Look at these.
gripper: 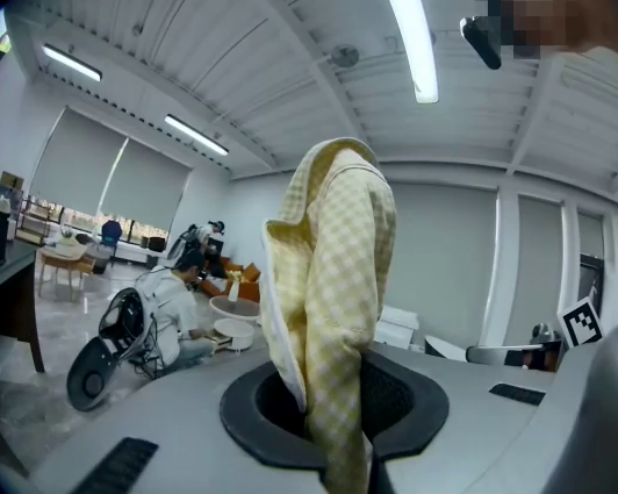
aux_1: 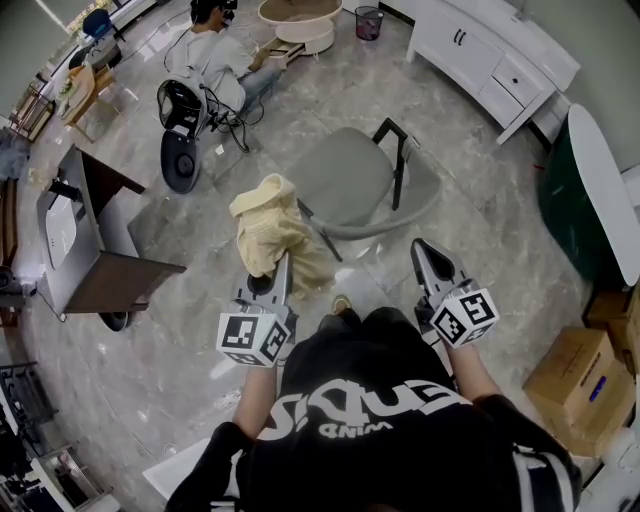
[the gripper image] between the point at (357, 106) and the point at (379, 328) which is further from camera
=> point at (357, 106)
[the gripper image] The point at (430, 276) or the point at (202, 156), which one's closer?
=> point at (430, 276)
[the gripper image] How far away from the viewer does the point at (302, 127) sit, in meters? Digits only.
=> 2.28
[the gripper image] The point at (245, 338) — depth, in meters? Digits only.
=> 1.64
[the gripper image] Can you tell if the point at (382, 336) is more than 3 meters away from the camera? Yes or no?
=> No
